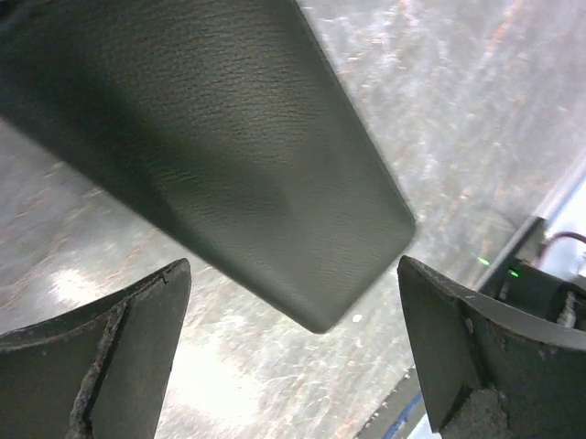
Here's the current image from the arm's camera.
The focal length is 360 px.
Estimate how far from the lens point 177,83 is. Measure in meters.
~0.126 meters
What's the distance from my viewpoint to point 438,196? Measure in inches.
~12.5 inches
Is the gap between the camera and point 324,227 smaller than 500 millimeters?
yes
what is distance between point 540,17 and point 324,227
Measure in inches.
~12.0 inches
